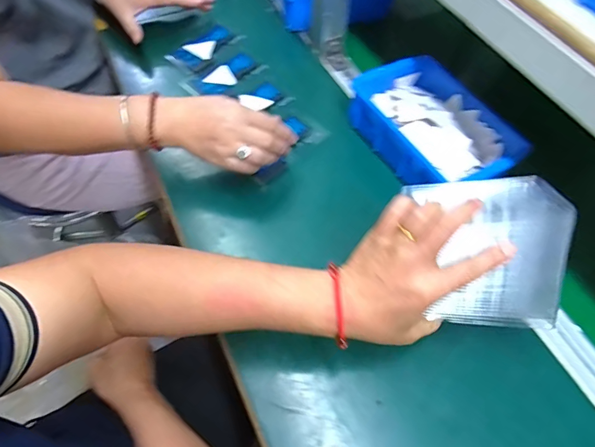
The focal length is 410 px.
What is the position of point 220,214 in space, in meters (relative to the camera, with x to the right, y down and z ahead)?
(-0.103, -0.012, 0.546)

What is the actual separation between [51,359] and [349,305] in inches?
8.72

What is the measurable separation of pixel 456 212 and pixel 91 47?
0.609 metres

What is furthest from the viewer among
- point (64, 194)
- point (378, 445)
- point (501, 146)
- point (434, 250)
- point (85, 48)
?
point (64, 194)

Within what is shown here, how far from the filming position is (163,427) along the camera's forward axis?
444 millimetres

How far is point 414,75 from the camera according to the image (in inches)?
22.12

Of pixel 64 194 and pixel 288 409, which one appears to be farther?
pixel 64 194

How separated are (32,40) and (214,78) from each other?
0.248 m

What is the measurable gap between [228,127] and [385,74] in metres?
0.237

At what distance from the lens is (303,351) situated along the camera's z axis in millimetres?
410

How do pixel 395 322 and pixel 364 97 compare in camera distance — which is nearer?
pixel 395 322

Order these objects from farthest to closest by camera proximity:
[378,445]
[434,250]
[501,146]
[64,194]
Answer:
[64,194] > [501,146] > [378,445] > [434,250]

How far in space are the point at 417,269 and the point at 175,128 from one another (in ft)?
0.980

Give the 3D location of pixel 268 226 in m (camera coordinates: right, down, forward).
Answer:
(-0.040, 0.005, 0.560)

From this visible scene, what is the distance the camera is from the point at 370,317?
1.068 feet

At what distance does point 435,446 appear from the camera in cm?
36.6

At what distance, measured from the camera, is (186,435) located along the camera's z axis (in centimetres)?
44.4

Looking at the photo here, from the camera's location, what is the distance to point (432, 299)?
1.049ft

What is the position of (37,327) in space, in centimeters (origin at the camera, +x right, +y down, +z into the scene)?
(-17.3, 6.9, 27.0)

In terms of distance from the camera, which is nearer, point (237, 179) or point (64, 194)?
point (237, 179)

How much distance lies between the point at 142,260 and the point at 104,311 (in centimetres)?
4.7

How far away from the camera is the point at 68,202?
0.748 meters

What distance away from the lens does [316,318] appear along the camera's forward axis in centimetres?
32.8
